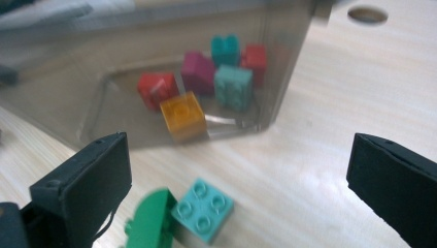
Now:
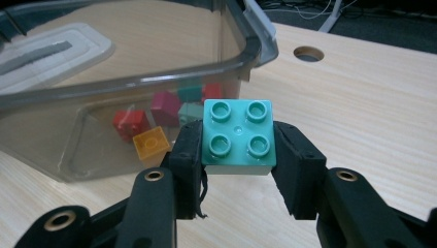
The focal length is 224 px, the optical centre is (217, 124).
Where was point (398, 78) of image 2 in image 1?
out of view
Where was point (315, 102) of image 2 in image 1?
[381, 71]
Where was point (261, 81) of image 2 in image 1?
[310, 47]
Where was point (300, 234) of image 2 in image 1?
[371, 232]
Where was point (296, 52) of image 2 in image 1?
[350, 14]
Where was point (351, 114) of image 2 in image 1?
[432, 85]
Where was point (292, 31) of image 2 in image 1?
out of view
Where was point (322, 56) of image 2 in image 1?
[385, 18]
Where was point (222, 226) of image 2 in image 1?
[268, 216]
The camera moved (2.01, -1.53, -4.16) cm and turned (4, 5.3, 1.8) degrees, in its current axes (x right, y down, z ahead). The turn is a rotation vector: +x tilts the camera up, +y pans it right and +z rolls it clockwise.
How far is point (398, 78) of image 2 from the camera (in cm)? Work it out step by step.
In image 1: out of view, so can't triangulate
Depth ≈ 32.7 cm
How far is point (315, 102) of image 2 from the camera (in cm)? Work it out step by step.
In image 1: (381, 71)
Lens distortion: small
With the camera's turn undone = (381, 71) rotated by (-4, -5.3, -1.8) degrees = (348, 85)
Shift in x = 348 − 315 = 33 px
Pixels from centre = 348 − 217 = 131 px
Depth = (focal length × move right − pixels from centre × move ahead) / shift = (224 × 2.01 − 131 × (-4.16)) / 33 = (450.24 − (-544.96)) / 33 = 995.2 / 33 = 30.2 cm
